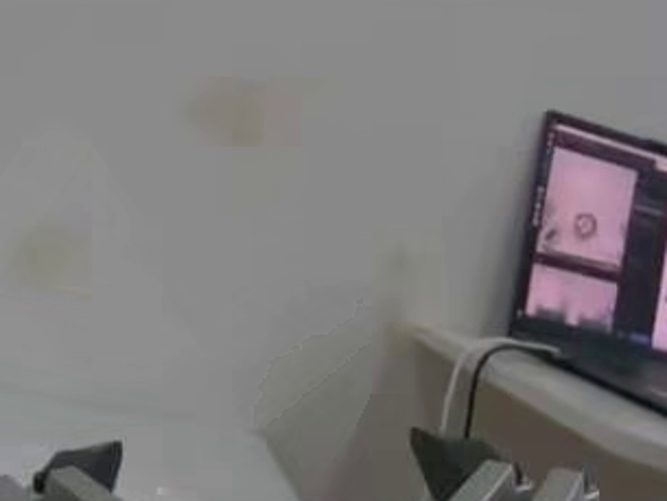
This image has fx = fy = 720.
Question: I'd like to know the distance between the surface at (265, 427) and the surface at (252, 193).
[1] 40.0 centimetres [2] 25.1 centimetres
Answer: 2

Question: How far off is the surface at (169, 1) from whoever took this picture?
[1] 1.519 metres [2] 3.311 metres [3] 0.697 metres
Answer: 3

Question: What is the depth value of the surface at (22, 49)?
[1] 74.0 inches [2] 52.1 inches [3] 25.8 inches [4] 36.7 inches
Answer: 3

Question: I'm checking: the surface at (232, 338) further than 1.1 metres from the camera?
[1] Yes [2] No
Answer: 2

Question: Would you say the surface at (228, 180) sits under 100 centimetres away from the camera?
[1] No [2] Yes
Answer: 2

